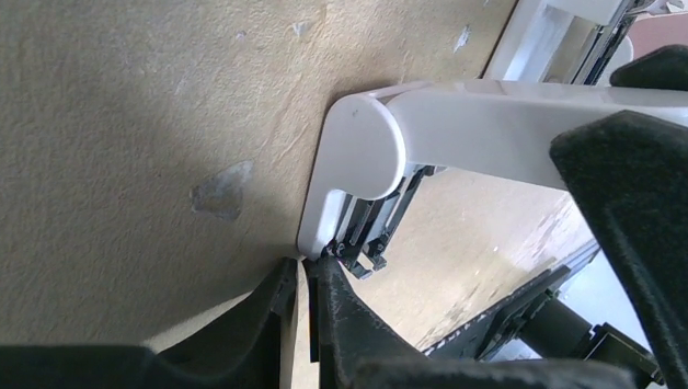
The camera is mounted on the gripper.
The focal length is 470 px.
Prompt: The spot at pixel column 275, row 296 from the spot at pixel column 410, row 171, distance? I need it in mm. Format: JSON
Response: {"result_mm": 45}

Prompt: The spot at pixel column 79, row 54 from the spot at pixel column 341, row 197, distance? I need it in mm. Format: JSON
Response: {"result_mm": 77}

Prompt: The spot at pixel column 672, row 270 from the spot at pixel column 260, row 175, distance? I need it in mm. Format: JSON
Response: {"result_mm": 85}

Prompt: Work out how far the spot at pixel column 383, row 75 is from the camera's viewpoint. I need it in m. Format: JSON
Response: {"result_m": 0.127}

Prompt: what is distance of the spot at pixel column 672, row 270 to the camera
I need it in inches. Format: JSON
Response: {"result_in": 2.7}

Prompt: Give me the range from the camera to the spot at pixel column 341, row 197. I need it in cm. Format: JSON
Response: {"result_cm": 13.2}

